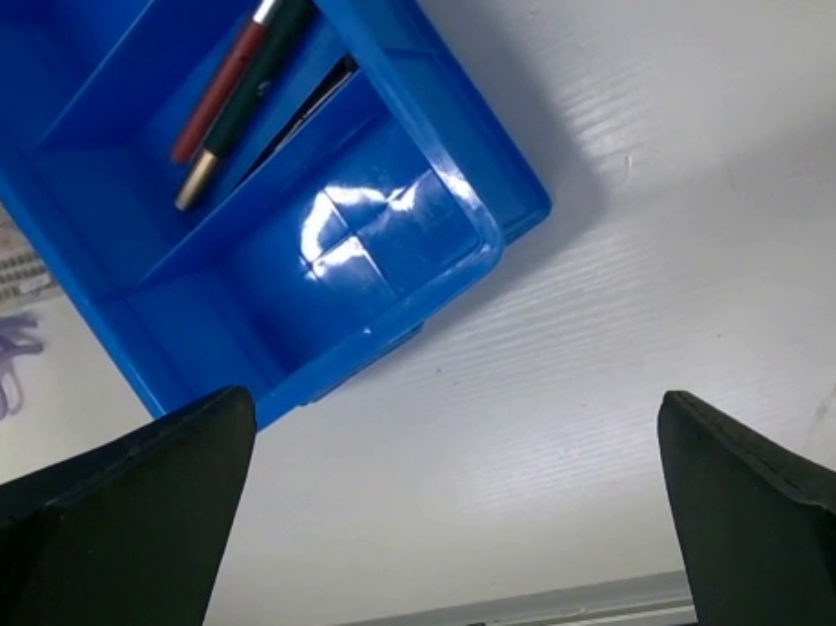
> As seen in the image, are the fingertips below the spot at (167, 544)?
No
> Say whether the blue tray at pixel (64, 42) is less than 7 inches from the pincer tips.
No
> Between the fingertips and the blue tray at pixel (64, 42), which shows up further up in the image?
The blue tray at pixel (64, 42)
